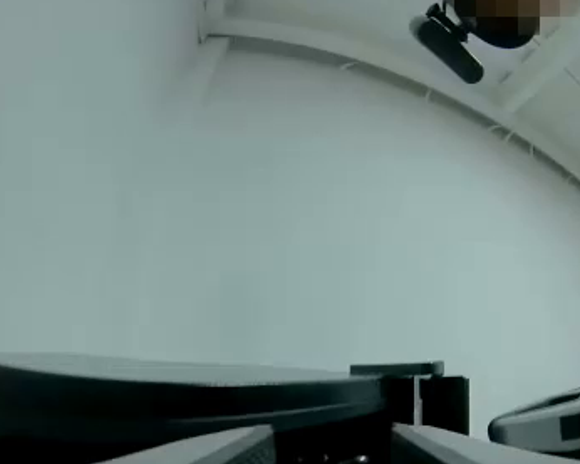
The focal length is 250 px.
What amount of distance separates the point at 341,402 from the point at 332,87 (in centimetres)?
161.1

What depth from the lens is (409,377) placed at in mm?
200

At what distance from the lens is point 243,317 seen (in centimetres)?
82.2

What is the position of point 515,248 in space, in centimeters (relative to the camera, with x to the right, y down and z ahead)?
(130.7, 2.3, 116.0)

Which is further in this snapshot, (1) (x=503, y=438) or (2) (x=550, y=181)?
(2) (x=550, y=181)

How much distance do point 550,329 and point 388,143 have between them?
146.9cm

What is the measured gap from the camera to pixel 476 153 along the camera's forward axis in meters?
1.44

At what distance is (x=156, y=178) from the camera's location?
0.99 m

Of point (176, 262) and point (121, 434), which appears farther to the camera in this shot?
point (176, 262)

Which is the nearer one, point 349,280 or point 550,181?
point 349,280

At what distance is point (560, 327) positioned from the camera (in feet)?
3.22

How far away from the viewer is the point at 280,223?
1001 millimetres

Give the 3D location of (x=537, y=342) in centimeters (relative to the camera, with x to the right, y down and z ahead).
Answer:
(137.0, 53.4, 91.7)

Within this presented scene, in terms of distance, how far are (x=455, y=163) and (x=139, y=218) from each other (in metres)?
1.61

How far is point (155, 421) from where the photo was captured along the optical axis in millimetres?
113

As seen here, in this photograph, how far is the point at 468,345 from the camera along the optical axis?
87.4 centimetres

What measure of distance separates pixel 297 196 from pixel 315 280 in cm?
36.0
